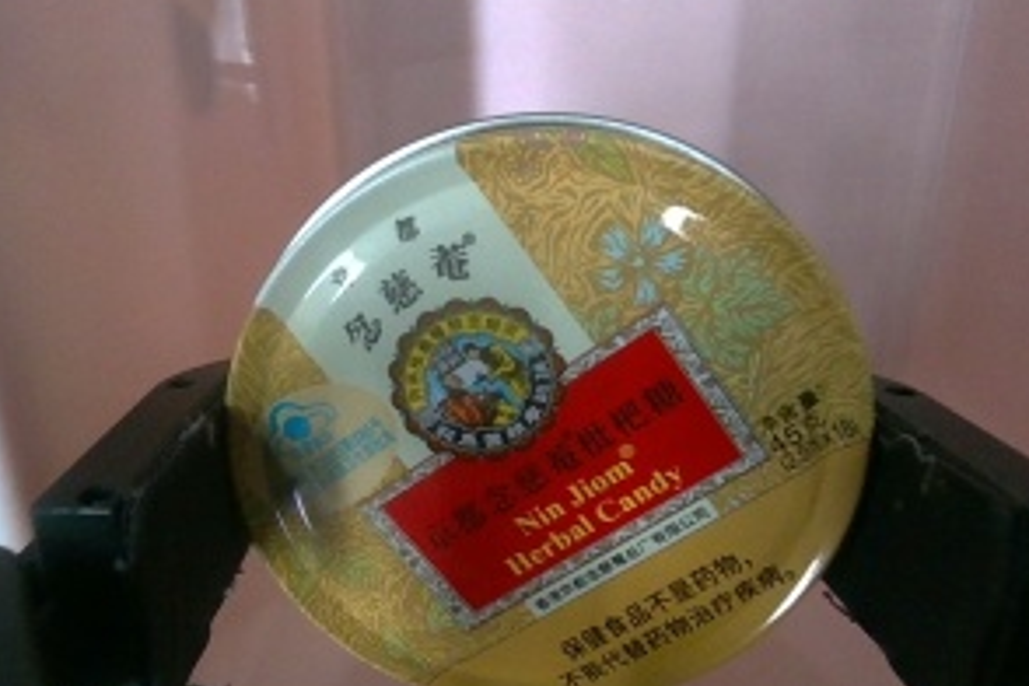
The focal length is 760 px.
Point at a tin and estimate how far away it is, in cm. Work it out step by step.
Position in the image: (551, 411)
Endpoints: (329, 633), (764, 197)
Span in pixels = sqrt((764 - 329)^2 + (633 - 197)^2) = 616 px
Real span: about 6.6 cm
Depth = focal length * real span / span in pixels = 760 * 6.6 / 616 = 8.1 cm
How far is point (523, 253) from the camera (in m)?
0.07
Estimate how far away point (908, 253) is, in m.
0.18
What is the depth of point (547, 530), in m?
0.08
